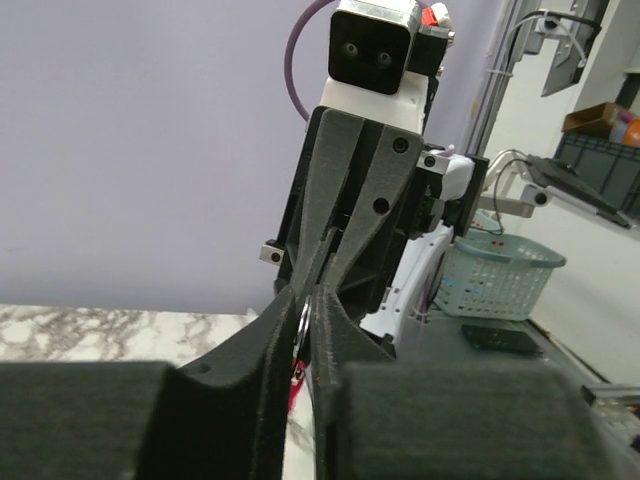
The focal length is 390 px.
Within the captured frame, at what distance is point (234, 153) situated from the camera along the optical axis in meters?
0.675

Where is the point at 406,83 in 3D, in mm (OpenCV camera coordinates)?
(44, -86, 207)

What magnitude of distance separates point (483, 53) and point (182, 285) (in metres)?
0.697

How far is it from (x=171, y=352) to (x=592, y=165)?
262.0 centimetres

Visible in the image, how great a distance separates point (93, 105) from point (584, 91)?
9.746 ft

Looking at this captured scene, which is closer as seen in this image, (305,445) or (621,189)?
(305,445)

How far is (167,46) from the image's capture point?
23.04 inches

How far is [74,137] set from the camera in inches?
23.88

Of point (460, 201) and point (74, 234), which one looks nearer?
point (460, 201)

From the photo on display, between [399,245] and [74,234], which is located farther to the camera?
[74,234]

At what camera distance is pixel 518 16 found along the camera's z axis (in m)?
0.643

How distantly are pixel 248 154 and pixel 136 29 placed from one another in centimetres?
24.2

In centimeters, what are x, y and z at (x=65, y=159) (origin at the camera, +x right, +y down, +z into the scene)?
(-41.0, -13.6, 61.6)

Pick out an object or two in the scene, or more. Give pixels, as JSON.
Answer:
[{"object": "keyring", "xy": [302, 325]}, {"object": "pink key", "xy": [294, 385]}]

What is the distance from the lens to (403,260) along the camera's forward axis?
21.15 inches

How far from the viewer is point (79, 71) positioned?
1.879ft

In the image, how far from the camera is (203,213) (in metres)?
0.704

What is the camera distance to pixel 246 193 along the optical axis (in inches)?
27.86
